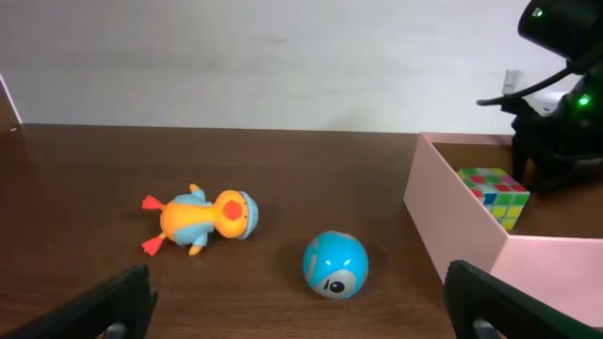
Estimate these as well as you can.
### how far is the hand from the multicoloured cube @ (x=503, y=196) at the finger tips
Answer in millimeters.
It's 334 millimeters.

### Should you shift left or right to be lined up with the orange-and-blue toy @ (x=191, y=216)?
I'm going with left.

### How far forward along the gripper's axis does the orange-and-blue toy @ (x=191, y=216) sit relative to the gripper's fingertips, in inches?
7.4 inches forward.

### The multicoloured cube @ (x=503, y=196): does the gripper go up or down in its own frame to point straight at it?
The gripper should go down.

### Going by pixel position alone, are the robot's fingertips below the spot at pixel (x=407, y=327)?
No.

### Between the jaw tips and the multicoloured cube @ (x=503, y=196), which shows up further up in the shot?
The multicoloured cube @ (x=503, y=196) is further up in the shot.

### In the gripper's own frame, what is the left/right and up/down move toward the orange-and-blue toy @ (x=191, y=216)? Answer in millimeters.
It's 113 millimeters left and 107 millimeters down.

